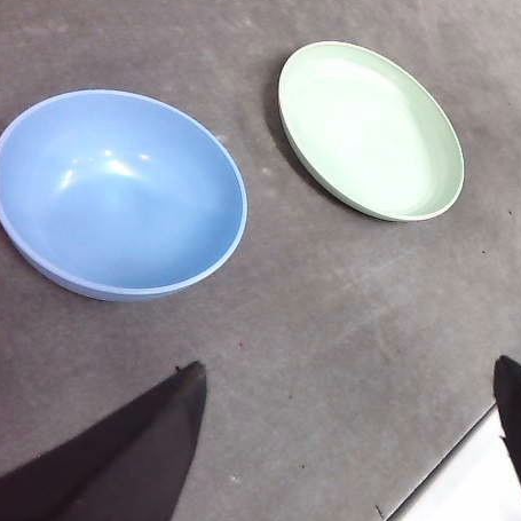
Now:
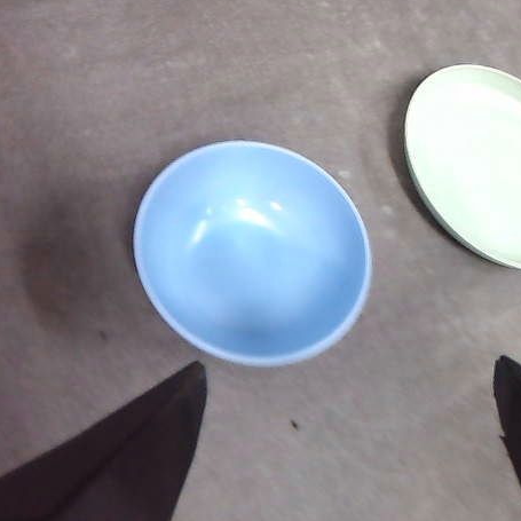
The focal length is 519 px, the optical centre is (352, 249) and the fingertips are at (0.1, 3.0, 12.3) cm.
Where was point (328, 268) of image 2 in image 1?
[203, 216]
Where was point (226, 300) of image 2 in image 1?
[97, 248]
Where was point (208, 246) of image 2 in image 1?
[75, 197]
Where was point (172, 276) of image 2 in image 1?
[35, 221]
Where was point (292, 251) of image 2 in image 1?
[167, 203]
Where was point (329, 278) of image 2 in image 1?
[204, 225]
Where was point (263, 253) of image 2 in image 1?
[136, 205]
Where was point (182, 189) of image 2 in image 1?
[42, 136]
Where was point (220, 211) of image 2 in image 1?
[88, 163]
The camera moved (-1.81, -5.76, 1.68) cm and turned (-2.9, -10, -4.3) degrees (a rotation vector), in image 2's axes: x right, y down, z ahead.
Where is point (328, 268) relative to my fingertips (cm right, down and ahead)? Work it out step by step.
In image 1: (203, 216)
Lens distortion: small
Without the rotation = (203, 216) rotated by (2.9, 10, 4.3) degrees = (300, 184)
Disparity in y = 184 - 268 = -84 px
Pixels from centre = 184 - 249 = -65 px
Depth = (focal length * move down - pixels from centre * move ahead) / disparity = (519 * (-5.76) - (-65) * 1.68) / (-84) = (-2989.44 - (-109.2)) / (-84) = -2880.24 / (-84) = 34.3 cm
Right of the camera = (x - centre x) * depth / focal length = (328 - 352) * 34.3 / 519 = -1.6 cm
Down from the camera = (y - centre y) * depth / focal length = (268 - 249) * 34.3 / 519 = 1.3 cm
Offset = (right, down, depth) - fingertips = (-1.6, 1.3, 34.3) - (0.1, 3.0, 12.3) = (-1.7, -1.7, 22.0) cm
Between the fingers? no
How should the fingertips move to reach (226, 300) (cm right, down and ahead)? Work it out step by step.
In image 1: (97, 248)
Lens distortion: small
Without the rotation = (97, 248) rotated by (2.9, 10, 4.3) degrees = (203, 208)
Disparity in y = 208 - 300 = -92 px
Pixels from centre = 208 - 249 = -41 px
Depth = (focal length * move down - pixels from centre * move ahead) / disparity = (519 * (-5.76) - (-41) * 1.68) / (-92) = (-2989.44 - (-68.88)) / (-92) = -2920.56 / (-92) = 31.7 cm
Right of the camera = (x - centre x) * depth / focal length = (226 - 352) * 31.7 / 519 = -7.7 cm
Down from the camera = (y - centre y) * depth / focal length = (300 - 249) * 31.7 / 519 = 3.1 cm
Offset = (right, down, depth) - fingertips = (-7.7, 3.1, 31.7) - (0.1, 3.0, 12.3) = (-7.8, 0.1, 19.4) cm
Between the fingers? no
